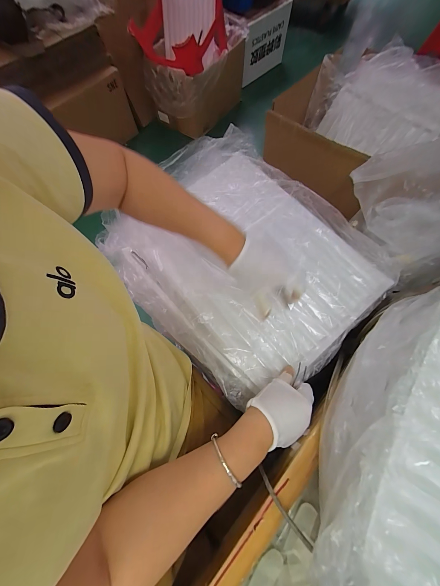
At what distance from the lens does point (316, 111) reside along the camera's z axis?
681mm

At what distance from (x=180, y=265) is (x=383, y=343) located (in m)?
0.338

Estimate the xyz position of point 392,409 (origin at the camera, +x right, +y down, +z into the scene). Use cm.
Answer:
(18.0, 12.2, 24.3)

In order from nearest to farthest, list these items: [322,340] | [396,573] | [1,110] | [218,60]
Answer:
[1,110] < [396,573] < [322,340] < [218,60]

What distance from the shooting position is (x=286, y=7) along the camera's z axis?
1481mm

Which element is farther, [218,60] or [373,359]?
[218,60]

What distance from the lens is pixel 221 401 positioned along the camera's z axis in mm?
464

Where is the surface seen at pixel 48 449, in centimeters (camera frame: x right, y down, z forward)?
(-11.2, 10.2, 15.2)

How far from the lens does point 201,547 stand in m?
0.379

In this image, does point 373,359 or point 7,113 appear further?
point 373,359

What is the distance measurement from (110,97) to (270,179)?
1280 mm

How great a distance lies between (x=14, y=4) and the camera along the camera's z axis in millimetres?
921

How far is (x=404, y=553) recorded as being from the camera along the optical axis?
0.673ft

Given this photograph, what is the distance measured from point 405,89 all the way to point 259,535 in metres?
0.937

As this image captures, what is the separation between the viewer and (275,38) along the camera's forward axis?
153.8 centimetres

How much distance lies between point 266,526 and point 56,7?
5.994 feet

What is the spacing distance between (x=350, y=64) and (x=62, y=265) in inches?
34.59

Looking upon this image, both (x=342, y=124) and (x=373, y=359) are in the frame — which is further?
(x=342, y=124)

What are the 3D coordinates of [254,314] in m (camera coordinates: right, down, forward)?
(0.060, 0.038, 0.407)

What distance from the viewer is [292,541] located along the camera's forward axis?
0.976ft

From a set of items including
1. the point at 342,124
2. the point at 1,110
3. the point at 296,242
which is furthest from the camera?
the point at 342,124

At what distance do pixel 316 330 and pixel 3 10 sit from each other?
164.3 cm

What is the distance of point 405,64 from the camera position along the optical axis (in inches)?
23.01
